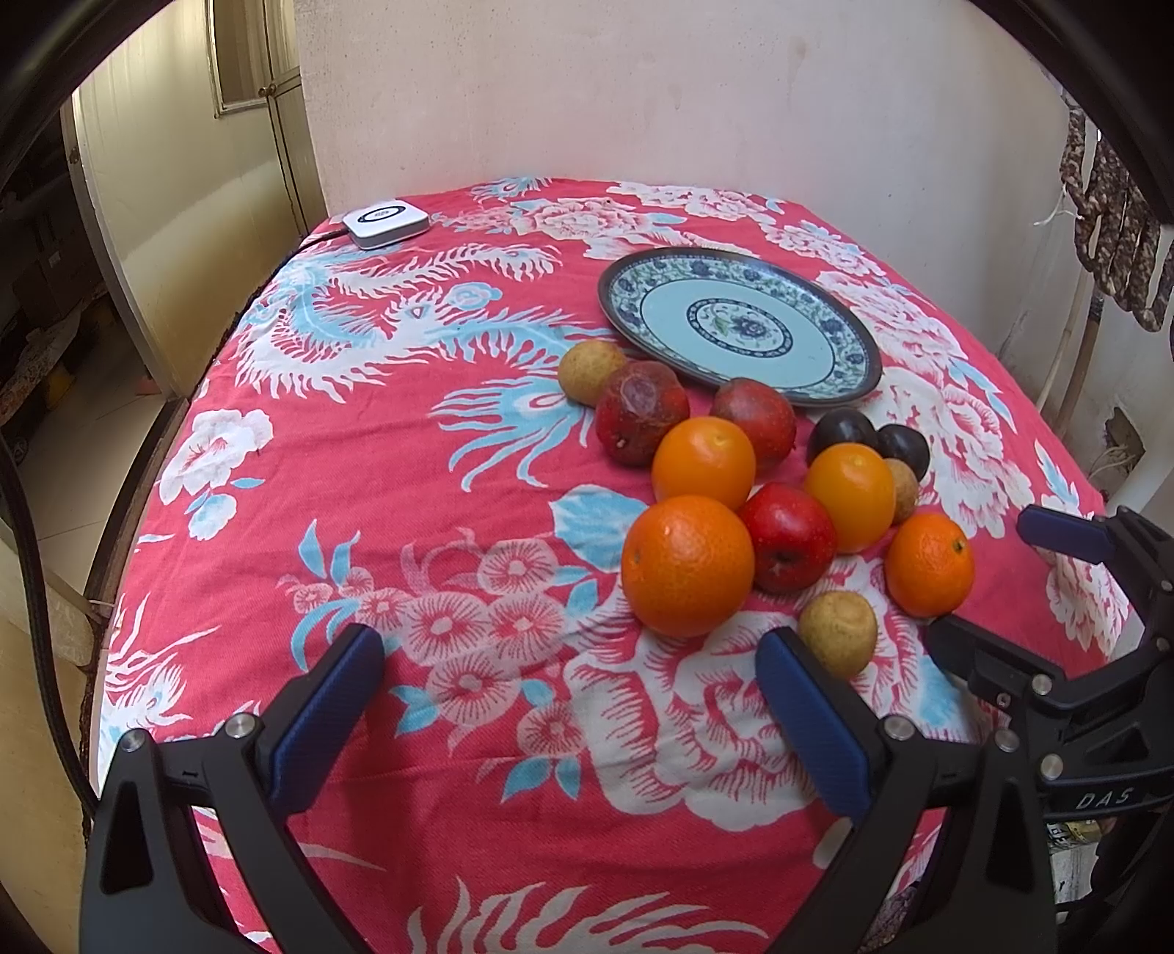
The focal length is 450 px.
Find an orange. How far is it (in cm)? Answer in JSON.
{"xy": [687, 561], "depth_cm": 9.5}
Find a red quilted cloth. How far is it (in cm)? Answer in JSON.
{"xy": [552, 776], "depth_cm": 9.3}
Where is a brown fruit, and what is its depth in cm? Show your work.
Location: (585, 369)
Edges: (568, 396), (607, 342)
Apparent size = √((607 − 568)² + (396 − 342)²) = 67 px
Actual size ≈ 2.4 cm
Depth = focal length × actual size / apparent size = 450 × 2.4 / 67 = 16.1 cm
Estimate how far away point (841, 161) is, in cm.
36.5
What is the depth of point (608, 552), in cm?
13.0
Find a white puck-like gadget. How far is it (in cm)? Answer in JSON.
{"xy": [385, 223], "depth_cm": 28.5}
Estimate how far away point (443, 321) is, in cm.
20.9
